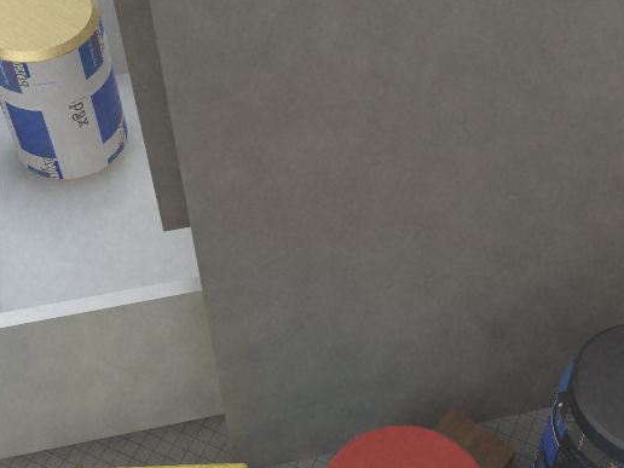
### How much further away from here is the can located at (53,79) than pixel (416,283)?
About 14.3cm further away.

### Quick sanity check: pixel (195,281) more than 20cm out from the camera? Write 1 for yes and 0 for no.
1

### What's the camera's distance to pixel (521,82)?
35.9cm or so.

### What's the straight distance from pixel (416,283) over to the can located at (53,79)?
~26.9cm

